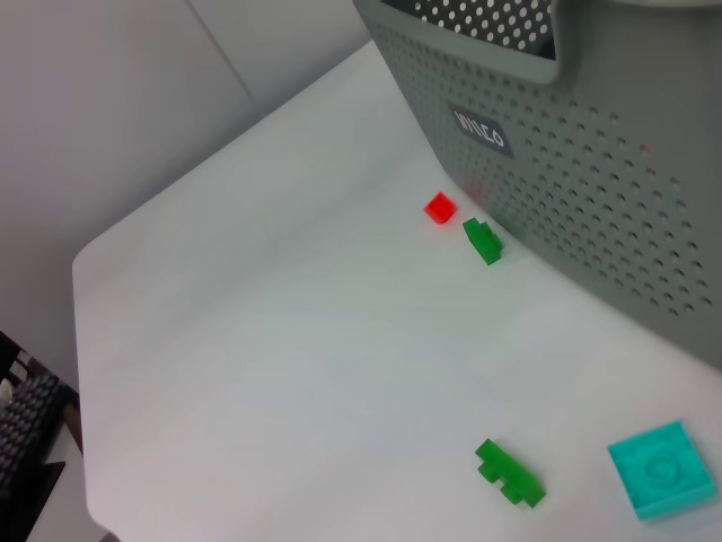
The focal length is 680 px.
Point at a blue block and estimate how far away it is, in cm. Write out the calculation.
Location: (662, 471)
Endpoints: (625, 487), (699, 455)
Apparent span = √((699 − 625)² + (487 − 455)²) = 81 px
Physical span ≈ 3.1 cm
Distance from the camera = focal length × physical span ÷ apparent span = 680 × 3.1 ÷ 81 = 26.0 cm
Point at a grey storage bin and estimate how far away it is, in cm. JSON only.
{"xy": [580, 134], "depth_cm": 25.2}
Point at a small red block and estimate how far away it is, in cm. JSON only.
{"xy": [440, 208], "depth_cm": 47.3}
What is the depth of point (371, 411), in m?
0.388
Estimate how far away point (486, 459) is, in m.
0.316
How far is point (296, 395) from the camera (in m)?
0.428
